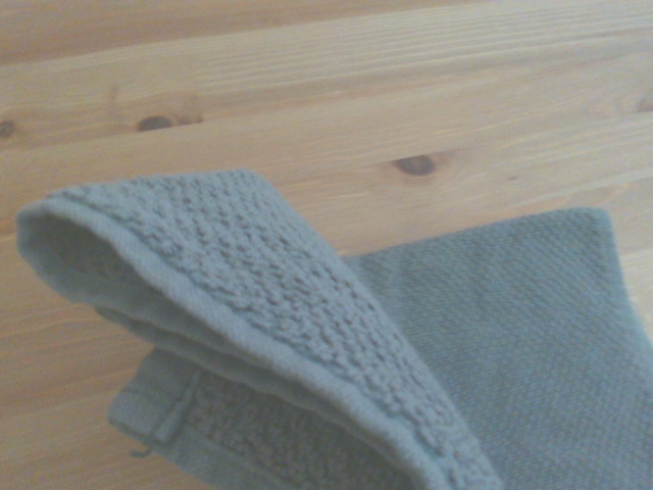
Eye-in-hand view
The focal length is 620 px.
(1) Distance from camera to the point at (625,170): does it exceed 20 centimetres? Return JSON.
Solution: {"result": true}
(2) Using depth, how far is the point at (338,85) from the point at (231,130)? (in cm) Return JSON.
Solution: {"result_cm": 7.4}
(3) is the point at (231,130) closer than 64 centimetres to the camera
Return JSON.
Solution: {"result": true}
(4) How far back from the lens is the point at (338,85)? (in cm) Return JSON.
Solution: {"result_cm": 38.3}
(5) Estimate how far the point at (585,179) lies from the point at (413,125) in the physical scene. (in cm) Return JSON.
Solution: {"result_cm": 11.1}
(6) Work out how far the point at (146,46) is from the camera's viewpoint. (in cm) Return JSON.
Solution: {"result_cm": 37.2}
(7) How far is the point at (214,35) from where the picture was taken? (in cm) Return JSON.
Solution: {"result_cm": 38.2}
